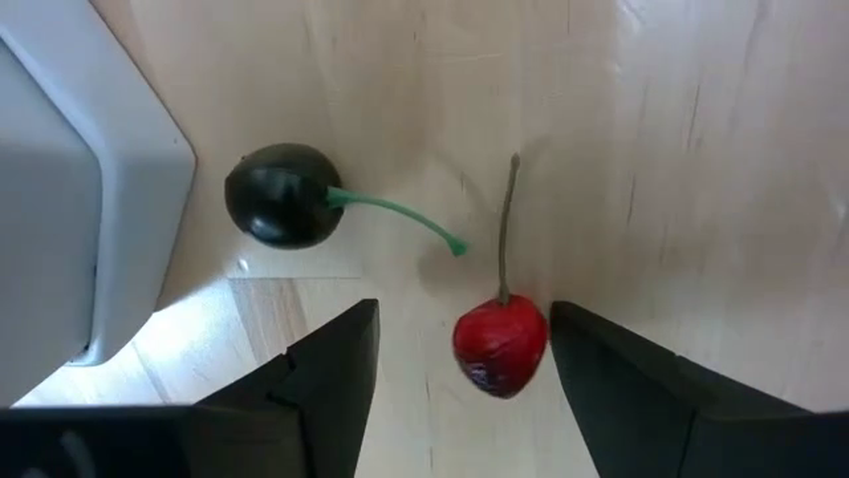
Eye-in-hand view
What's the horizontal offset of the dark cherry at [281, 197] from the tool tip in this view, in centimeters? Roughly is fine. -> Around 4 centimeters left.
Find the left/right offset of the white pot at [65, 199] relative to the tips of the gripper. Report lengths in centimeters. Roughly is fine. -> My estimate is 9 centimeters left.
What's the distance from the claw tips to the red cherry at [503, 348], in centimeters? Roughly is fine. -> Close to 1 centimeter.
